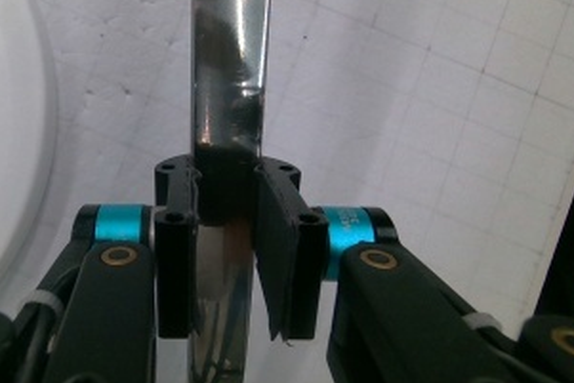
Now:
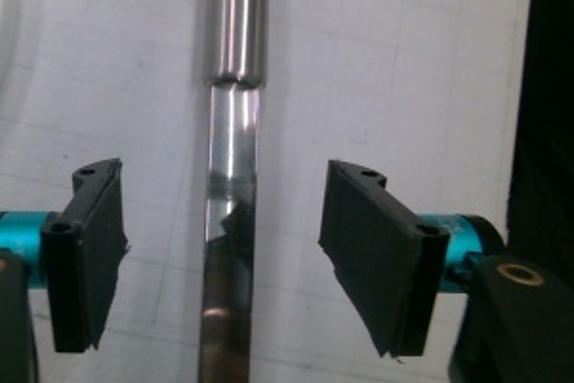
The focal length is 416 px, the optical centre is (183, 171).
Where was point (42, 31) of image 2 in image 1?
[72, 192]
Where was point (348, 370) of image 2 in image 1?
out of view
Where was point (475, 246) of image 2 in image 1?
on the gripper
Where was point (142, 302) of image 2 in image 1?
out of view
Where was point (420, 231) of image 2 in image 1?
on the gripper
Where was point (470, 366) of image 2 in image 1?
on the gripper
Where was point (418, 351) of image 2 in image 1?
on the gripper
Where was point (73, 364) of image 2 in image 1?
out of view
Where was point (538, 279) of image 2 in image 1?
on the gripper
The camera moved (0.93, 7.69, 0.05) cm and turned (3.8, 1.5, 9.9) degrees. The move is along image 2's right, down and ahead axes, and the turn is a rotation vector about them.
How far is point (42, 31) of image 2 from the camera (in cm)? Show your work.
Match in image 1: (72, 192)
Lens distortion: small
Corrected for the turn = (72, 192) rotated by (-3.8, -1.5, -9.9) degrees = (67, 240)
Disparity in y = 240 - 31 = 209 px
Pixels from centre = 240 - 171 = 69 px
Depth = (focal length × move down - pixels from centre × move ahead) / disparity = (416 × 7.69 - 69 × 0.05) / 209 = (3199.04 - 3.45) / 209 = 3195.59 / 209 = 15.3 cm
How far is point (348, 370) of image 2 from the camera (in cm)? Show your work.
Match in image 1: out of view, so can't triangulate
Depth by eye ≈ 14.4 cm
